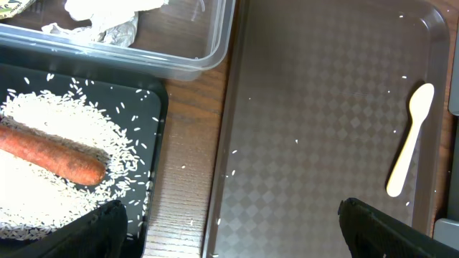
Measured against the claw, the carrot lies left.
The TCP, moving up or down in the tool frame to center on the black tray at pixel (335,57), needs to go 0.9 in up.
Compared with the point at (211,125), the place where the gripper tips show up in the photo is lower.
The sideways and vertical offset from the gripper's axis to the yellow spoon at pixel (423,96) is 10.4 in right and 1.0 in down.
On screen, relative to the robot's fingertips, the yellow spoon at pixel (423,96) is higher.
